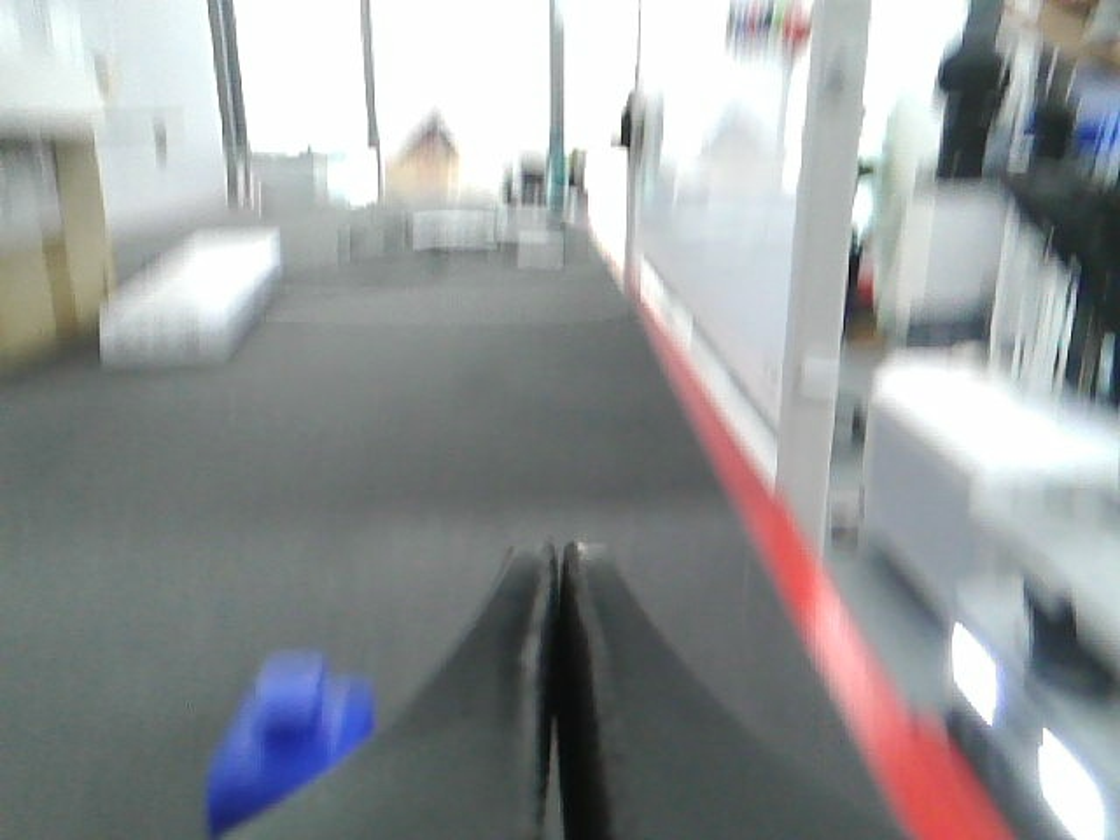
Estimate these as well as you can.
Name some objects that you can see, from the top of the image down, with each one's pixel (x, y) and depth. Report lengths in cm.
white metal post: [821, 242], 61.4 cm
blue plastic object: [298, 721], 28.9 cm

